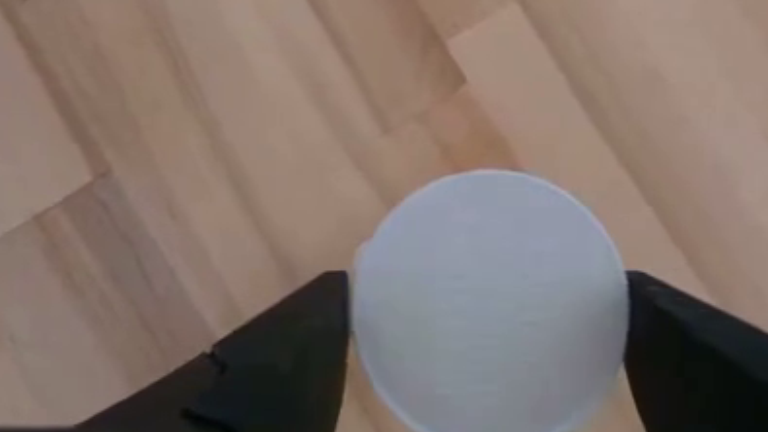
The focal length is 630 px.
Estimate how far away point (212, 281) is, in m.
0.164
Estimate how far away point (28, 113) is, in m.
0.166
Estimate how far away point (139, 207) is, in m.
0.165
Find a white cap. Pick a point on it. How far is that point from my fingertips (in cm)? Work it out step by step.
Where the fingertips would meet: pixel (491, 295), depth ≈ 10.9 cm
White cap: pixel (488, 273), depth ≈ 10.0 cm
Ahead = object depth - fingertip depth = 10.0 - 10.9 = -0.9 cm
Right of the fingertips ≈ -0.1 cm
Down from the fingertips ≈ -0.5 cm
Total distance = √(ahead² + right² + down²) = √((-0.9)² + (-0.1)² + (-0.5)²) = 1.0 cm
